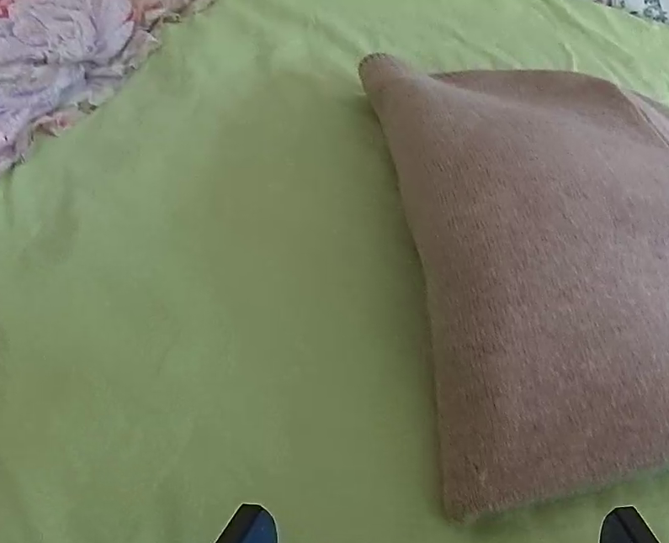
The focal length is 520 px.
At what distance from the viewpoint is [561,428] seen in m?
0.16

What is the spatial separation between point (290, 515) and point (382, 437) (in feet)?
0.16

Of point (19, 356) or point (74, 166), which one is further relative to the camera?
point (74, 166)

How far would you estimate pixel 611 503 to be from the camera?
0.17 meters

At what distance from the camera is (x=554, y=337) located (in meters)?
0.18

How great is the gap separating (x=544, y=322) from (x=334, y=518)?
0.11 meters

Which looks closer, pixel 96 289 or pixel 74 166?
pixel 96 289

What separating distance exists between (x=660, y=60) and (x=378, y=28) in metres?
0.30

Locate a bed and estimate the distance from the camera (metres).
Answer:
(111,332), 0.241 metres

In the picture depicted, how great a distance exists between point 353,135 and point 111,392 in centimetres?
23.9

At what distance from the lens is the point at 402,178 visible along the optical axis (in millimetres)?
264

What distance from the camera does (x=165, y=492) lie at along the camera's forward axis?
18.0 centimetres

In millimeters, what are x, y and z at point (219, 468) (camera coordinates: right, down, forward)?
(-47, 73, 187)

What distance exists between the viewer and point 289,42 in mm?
469

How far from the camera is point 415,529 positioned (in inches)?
6.51

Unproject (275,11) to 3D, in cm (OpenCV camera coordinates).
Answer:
(-7.3, -27.8, 50.6)

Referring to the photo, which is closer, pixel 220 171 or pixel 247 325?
pixel 247 325

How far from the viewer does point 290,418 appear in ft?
0.66

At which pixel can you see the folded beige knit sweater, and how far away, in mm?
(601, 282), 193 mm

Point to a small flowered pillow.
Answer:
[29,44]
